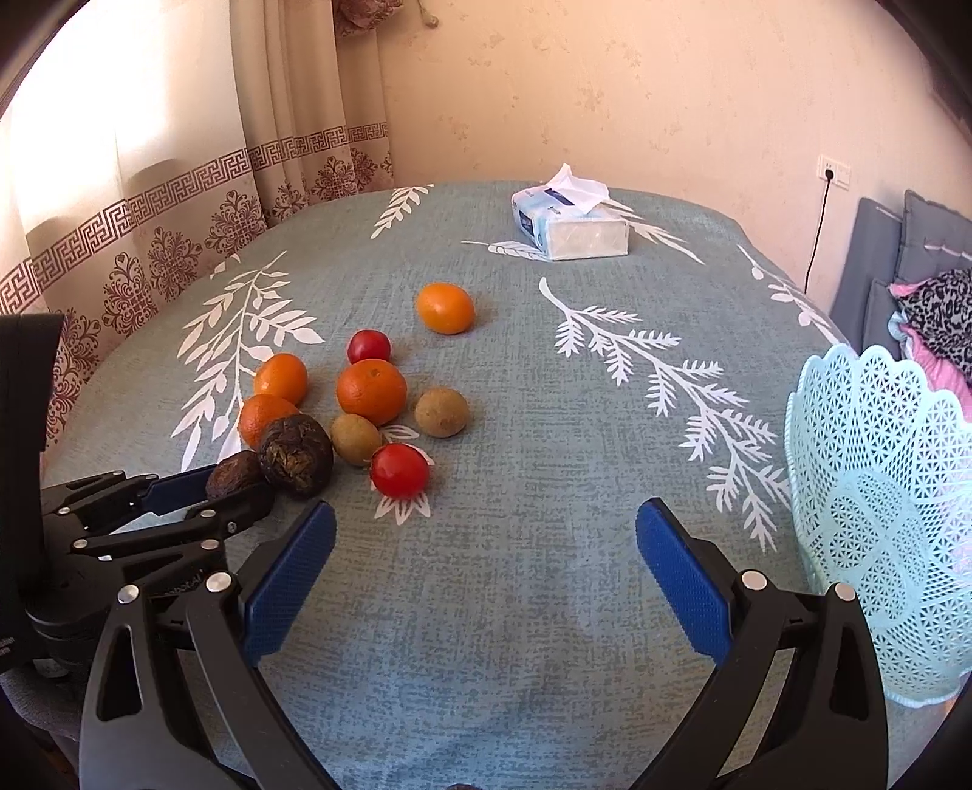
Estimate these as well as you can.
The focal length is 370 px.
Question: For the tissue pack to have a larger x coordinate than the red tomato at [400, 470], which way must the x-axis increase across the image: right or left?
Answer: right

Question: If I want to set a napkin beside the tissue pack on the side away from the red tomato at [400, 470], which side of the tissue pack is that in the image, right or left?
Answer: right

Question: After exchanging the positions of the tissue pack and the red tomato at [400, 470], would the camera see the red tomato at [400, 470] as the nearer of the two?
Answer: no

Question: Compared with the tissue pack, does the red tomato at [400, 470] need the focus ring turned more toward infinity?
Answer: no

